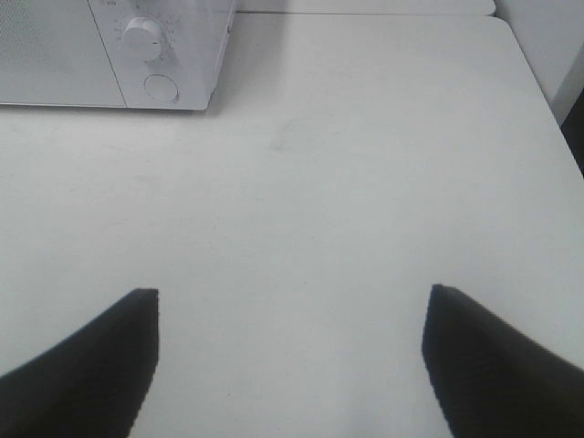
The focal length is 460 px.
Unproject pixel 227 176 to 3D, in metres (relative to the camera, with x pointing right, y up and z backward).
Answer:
(-0.068, 0.026, -0.476)

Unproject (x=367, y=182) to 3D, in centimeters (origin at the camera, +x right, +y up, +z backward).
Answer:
(7.7, 1.9, -46.8)

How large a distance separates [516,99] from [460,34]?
15.0 cm

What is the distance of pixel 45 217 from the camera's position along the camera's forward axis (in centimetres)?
44.5

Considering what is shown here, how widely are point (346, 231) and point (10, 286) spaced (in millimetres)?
299

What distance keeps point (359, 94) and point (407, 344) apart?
1.038ft

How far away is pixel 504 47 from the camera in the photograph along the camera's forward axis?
2.042ft

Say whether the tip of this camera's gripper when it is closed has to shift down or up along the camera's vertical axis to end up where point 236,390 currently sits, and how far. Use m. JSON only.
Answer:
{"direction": "down", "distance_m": 0.109}

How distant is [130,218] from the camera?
443mm

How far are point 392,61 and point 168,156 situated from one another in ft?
1.05

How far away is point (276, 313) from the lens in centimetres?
37.7

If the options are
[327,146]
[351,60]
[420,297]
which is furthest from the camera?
[351,60]

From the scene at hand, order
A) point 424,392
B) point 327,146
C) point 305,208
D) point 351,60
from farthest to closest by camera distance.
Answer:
point 351,60, point 327,146, point 305,208, point 424,392

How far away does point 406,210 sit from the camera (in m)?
0.45

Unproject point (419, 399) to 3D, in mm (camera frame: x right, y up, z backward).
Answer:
(92, -144, -334)

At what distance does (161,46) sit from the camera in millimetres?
442

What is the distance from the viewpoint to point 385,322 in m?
0.37

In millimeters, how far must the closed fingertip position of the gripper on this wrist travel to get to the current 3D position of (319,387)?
245

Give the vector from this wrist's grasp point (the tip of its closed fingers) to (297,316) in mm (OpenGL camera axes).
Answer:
(4, -63, -255)

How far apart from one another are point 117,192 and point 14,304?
135 millimetres

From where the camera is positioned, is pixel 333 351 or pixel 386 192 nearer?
pixel 333 351

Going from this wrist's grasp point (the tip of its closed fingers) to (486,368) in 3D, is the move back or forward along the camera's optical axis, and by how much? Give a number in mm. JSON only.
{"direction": "back", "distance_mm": 31}

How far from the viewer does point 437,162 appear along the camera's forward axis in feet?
1.59

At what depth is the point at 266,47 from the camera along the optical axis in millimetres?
627

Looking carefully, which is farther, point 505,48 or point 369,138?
point 505,48

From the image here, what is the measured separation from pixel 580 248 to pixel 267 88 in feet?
1.24
